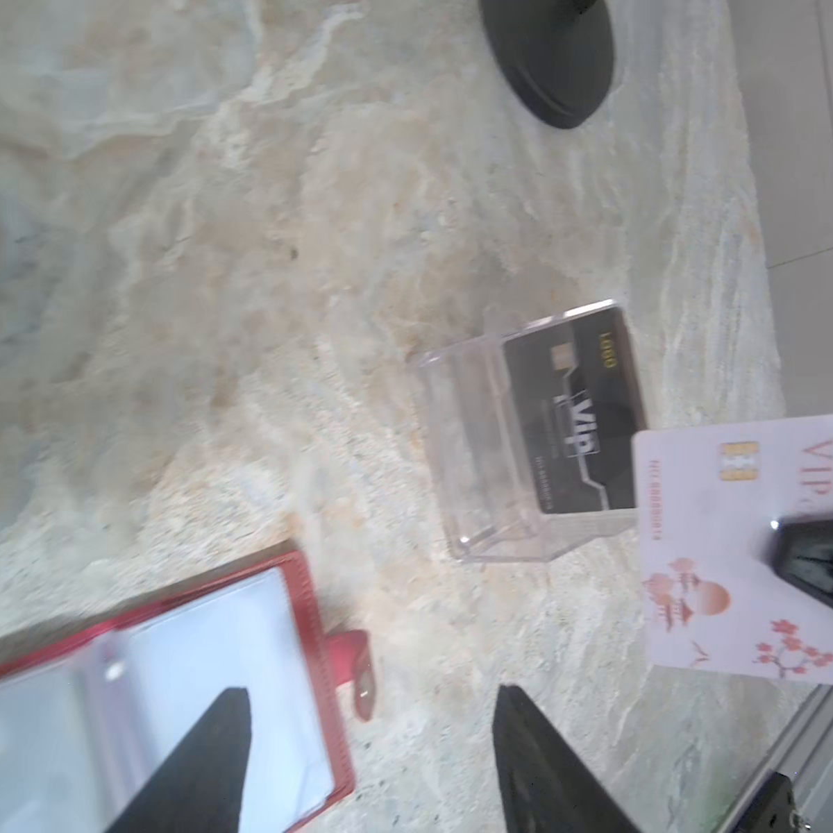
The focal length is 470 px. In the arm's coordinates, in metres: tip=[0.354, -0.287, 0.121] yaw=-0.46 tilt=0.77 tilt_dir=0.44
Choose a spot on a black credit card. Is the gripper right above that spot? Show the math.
Black credit card: at (581, 420)
Where the gripper would land: (230, 603)
Offset right in the picture ≈ 0.151 m
Offset up in the picture ≈ 0.072 m
Picture right, in the arm's axes = (cos(yaw), sin(yaw)) = (cos(-0.46), sin(-0.46)) = (0.896, -0.444)
Picture up, in the arm's axes = (-sin(yaw), cos(yaw)) = (0.444, 0.896)
Move = offset right · picture right + offset up · picture up = 0.151 · (0.896, -0.444) + 0.072 · (0.444, 0.896) = (0.167, -0.003) m
Goal = tip + move = (0.354, -0.287) + (0.167, -0.003) = (0.521, -0.290) m
Length of the move = √(0.167² + (-0.003)²) = 0.167 m
Lined up (within 0.02 m)? 0.167 ≥ 0.02, so no
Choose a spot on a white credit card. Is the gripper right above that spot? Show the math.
White credit card: at (738, 548)
Where the gripper would land: (230, 603)
Offset right in the picture ≈ 0.146 m
Offset up in the picture ≈ 0.022 m
Picture right, in the arm's axes = (cos(yaw), sin(yaw)) = (cos(-0.46), sin(-0.46)) = (0.896, -0.444)
Picture up, in the arm's axes = (-sin(yaw), cos(yaw)) = (0.444, 0.896)
Move = offset right · picture right + offset up · picture up = 0.146 · (0.896, -0.444) + 0.022 · (0.444, 0.896) = (0.141, -0.045) m
Goal = tip + move = (0.354, -0.287) + (0.141, -0.045) = (0.495, -0.332) m
Length of the move = √(0.141² + (-0.045)²) = 0.148 m
Lined up (within 0.02 m)? 0.148 ≥ 0.02, so no
